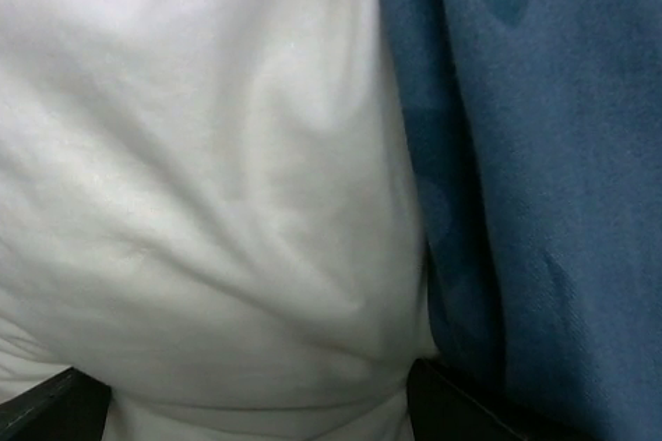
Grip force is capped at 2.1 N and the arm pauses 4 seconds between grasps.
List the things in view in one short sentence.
A puffy white item that looks like a pillow, some blue cloth and two dark gripper tips are in view.
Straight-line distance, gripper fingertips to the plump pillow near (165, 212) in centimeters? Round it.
6
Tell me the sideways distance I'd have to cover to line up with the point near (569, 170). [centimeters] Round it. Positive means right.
5
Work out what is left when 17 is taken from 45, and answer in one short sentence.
Taking 17 from 45 leaves 28.
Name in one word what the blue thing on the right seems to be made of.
Fabric
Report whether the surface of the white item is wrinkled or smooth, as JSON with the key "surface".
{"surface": "wrinkled"}
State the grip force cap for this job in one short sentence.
The grip force is capped at 2.1 N.
